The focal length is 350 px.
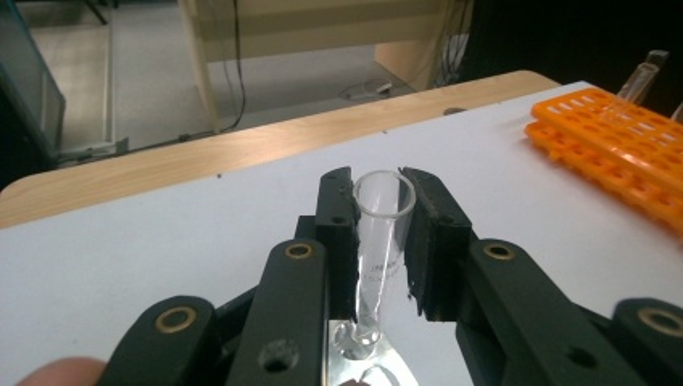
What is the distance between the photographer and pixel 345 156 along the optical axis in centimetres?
38.4

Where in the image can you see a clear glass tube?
(379, 242)

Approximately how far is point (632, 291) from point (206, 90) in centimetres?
156.9

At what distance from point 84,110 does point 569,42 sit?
208.7cm

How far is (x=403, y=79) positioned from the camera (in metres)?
2.04

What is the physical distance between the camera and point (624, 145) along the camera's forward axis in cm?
34.4

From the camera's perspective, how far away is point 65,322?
0.23 m

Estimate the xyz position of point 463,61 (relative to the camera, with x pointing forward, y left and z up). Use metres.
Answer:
(1.451, -0.507, 0.548)

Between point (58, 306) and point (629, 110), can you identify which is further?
point (629, 110)

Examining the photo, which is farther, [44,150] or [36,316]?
[44,150]

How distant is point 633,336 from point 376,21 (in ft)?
5.66

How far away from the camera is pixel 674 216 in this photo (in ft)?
1.02

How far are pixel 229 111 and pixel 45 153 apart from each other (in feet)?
2.42

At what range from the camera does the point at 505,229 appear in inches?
12.47

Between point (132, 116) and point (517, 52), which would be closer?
point (517, 52)

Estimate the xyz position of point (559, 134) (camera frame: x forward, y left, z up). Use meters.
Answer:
(0.399, -0.251, 0.068)

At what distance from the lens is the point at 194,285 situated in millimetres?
256

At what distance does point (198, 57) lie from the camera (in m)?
1.37
